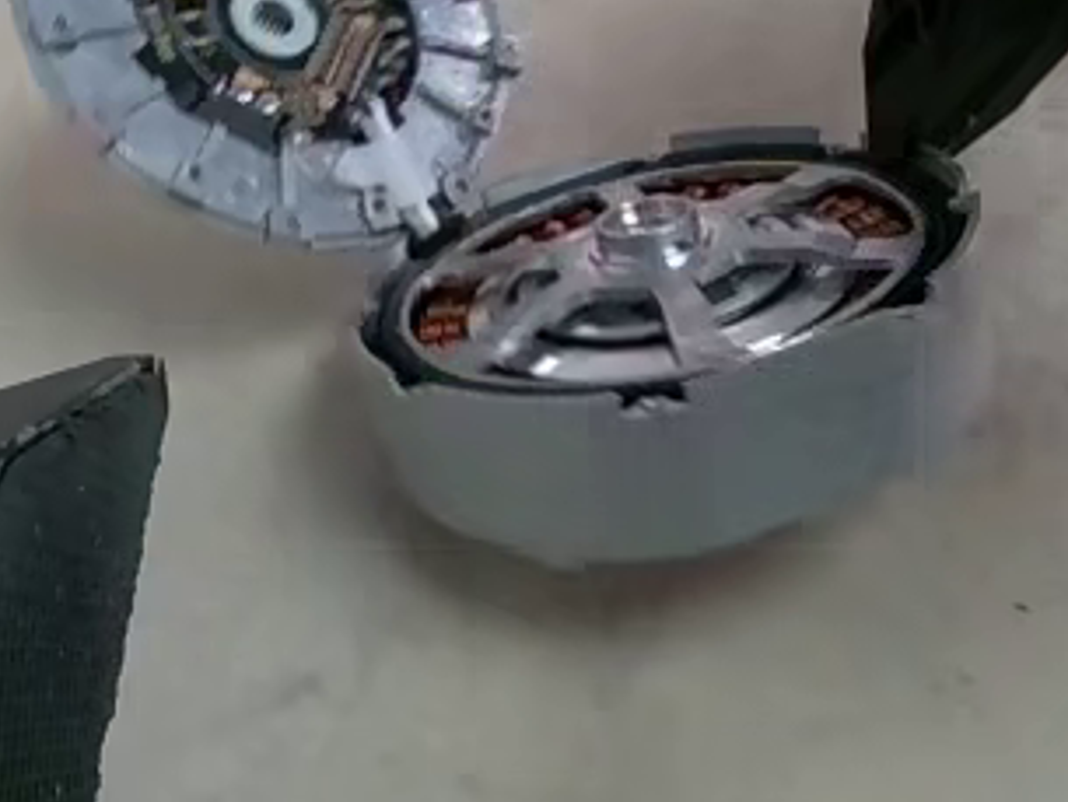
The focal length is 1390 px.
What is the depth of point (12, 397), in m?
0.087
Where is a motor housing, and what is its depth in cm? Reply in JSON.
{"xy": [660, 415], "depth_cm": 16.8}
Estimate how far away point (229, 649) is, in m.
0.183
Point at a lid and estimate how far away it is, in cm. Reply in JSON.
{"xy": [264, 12], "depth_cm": 22.4}
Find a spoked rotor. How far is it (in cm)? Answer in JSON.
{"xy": [660, 260], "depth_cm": 19.6}
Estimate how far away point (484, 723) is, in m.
0.174
